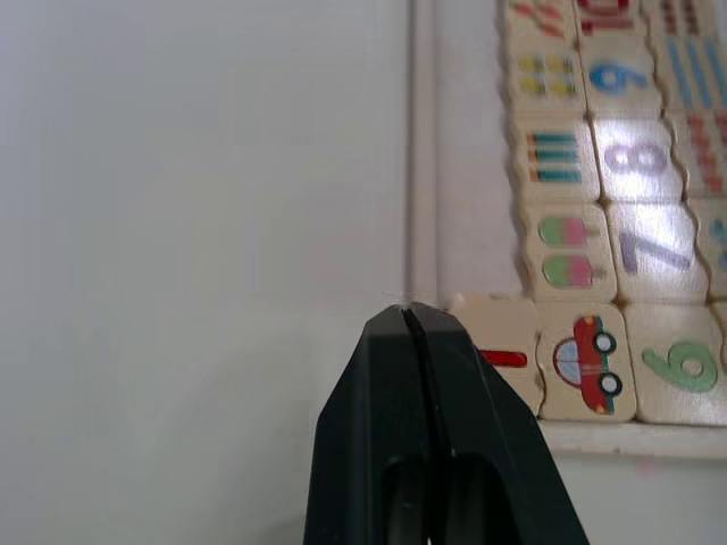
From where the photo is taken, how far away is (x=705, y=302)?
0.140m

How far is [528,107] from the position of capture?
168mm

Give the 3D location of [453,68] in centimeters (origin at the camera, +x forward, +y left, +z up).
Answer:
(17.8, -3.6, 8.2)

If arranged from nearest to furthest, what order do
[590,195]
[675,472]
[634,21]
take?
[675,472], [590,195], [634,21]

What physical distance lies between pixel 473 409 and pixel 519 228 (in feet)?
0.329

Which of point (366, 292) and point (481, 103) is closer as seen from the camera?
point (366, 292)

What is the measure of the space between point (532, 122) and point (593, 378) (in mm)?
94

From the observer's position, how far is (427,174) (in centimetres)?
16.0

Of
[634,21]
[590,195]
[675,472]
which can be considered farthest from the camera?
[634,21]

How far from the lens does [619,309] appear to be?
14.0 centimetres

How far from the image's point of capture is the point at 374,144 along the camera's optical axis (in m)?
0.168

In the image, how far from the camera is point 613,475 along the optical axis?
12.7 cm

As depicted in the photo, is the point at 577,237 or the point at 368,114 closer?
the point at 577,237

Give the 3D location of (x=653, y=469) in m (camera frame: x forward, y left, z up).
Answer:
(0.127, -0.084, -0.057)

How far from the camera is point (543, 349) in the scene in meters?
0.137

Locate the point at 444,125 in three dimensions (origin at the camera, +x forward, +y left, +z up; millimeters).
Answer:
(168, -30, 55)

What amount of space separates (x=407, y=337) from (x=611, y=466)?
9.1 cm

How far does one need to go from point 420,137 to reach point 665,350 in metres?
0.107

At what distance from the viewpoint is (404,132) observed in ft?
0.553

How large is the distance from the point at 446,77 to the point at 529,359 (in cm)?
11.3

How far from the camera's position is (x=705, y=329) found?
0.137 m

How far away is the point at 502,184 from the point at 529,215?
15 millimetres

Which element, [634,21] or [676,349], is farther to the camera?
[634,21]
